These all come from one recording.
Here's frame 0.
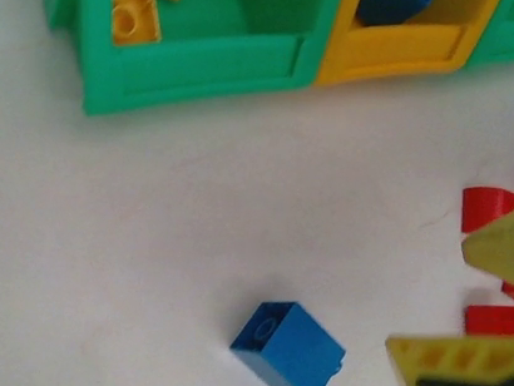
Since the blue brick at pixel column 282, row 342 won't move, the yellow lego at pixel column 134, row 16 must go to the right in the image to meet it.
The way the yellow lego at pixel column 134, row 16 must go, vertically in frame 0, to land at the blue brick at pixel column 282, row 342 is down.
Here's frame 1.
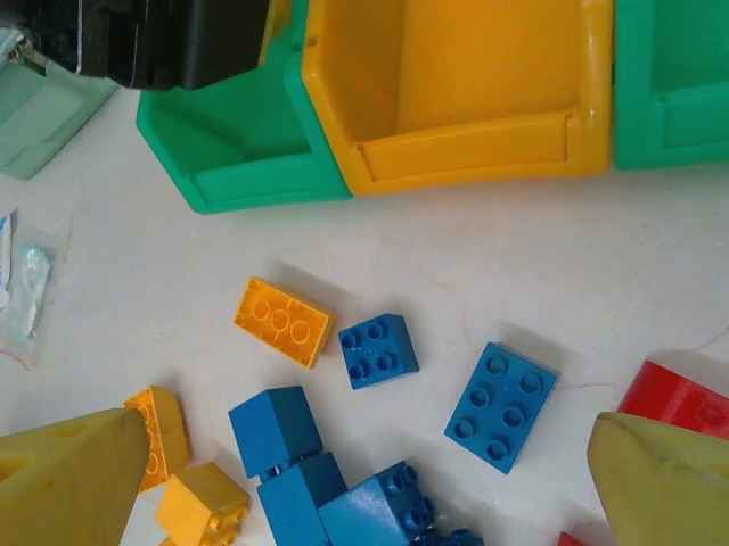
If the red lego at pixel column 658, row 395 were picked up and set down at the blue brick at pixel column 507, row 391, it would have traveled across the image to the left.
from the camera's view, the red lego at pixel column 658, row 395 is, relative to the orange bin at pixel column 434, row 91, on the right.
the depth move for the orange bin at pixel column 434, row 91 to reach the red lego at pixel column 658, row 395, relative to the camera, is closer
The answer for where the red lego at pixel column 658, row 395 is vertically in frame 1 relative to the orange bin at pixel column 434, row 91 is down.
